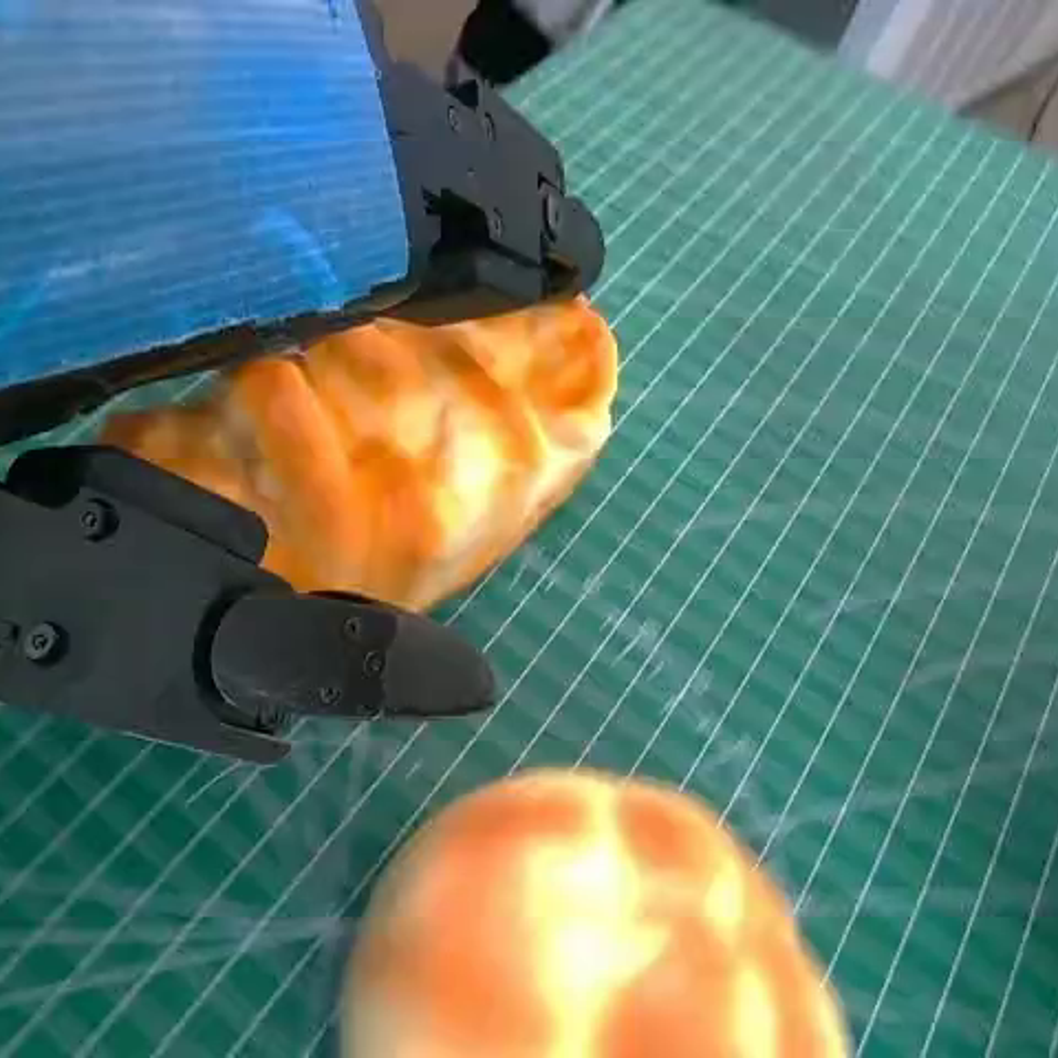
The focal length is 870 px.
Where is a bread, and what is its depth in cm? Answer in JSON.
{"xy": [576, 913], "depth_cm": 11.7}
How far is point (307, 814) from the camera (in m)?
0.166
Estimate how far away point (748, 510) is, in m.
0.217
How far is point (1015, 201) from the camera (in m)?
0.302
